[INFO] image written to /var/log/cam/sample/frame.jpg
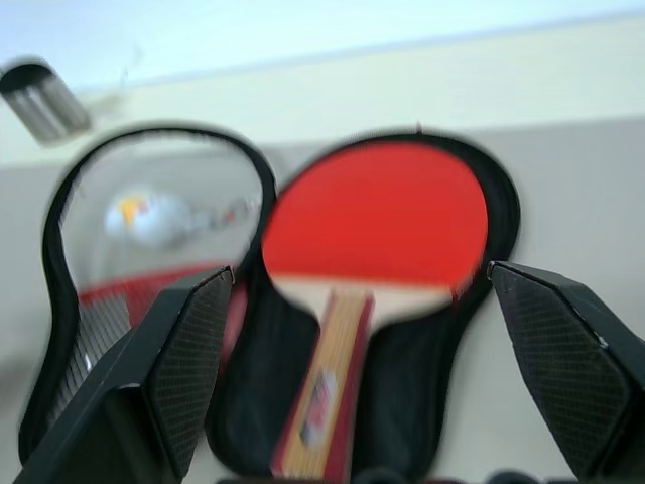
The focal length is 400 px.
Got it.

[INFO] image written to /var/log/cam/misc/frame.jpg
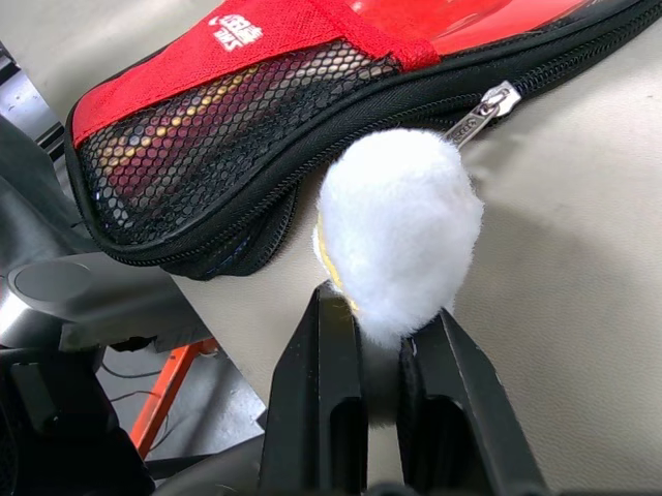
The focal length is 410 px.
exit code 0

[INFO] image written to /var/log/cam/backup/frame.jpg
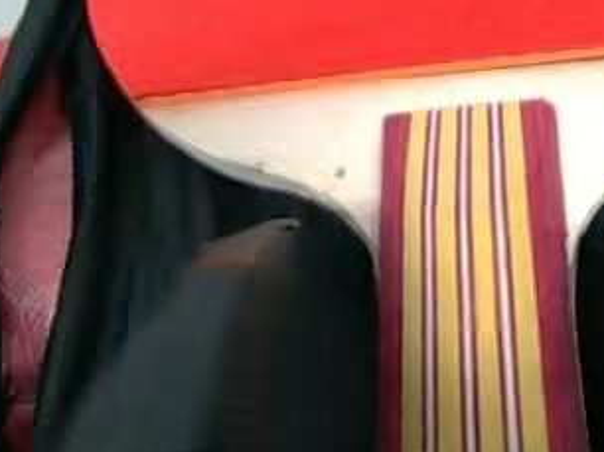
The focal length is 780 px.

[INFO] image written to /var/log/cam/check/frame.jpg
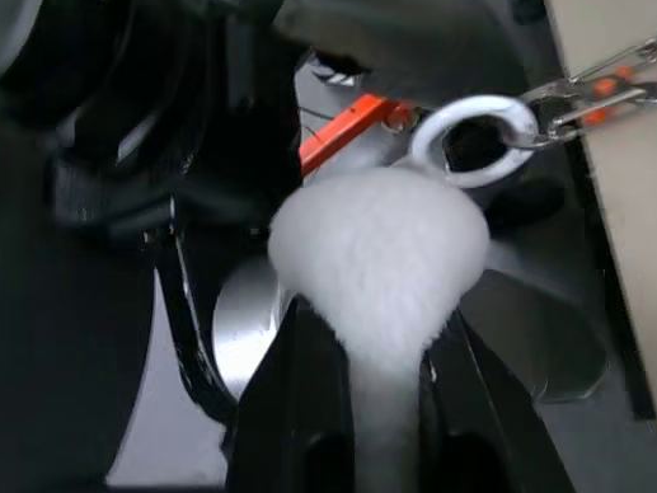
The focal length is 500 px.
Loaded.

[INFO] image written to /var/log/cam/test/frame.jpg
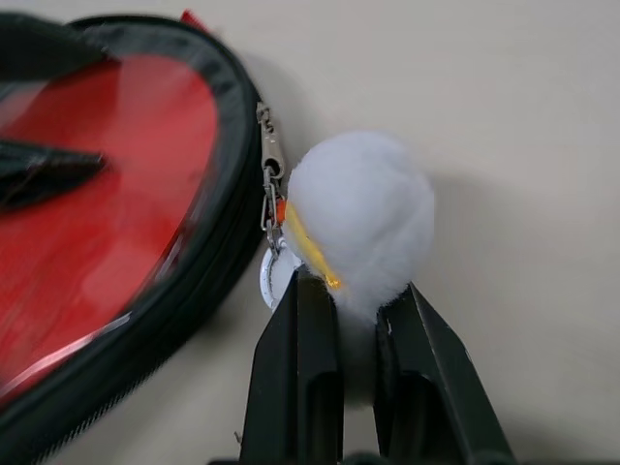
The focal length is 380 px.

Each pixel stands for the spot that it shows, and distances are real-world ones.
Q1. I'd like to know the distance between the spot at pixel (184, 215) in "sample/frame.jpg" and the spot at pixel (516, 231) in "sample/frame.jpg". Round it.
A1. Best guess: 25 cm.

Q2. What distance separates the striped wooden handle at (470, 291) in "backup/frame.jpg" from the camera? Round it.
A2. It's 9 cm away.

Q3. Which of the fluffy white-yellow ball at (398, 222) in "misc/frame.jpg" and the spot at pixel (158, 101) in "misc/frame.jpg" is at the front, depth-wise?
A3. The fluffy white-yellow ball at (398, 222) in "misc/frame.jpg" is nearer the lens.

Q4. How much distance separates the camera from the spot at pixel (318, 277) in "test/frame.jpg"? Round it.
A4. About 8 cm.

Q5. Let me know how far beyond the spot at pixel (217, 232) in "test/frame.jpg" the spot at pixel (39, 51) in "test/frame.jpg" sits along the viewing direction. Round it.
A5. That's about 5 cm.

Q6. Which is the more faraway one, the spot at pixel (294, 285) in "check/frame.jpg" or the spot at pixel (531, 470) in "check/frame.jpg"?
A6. The spot at pixel (294, 285) in "check/frame.jpg" is deeper.

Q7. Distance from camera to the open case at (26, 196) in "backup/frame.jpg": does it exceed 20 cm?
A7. no

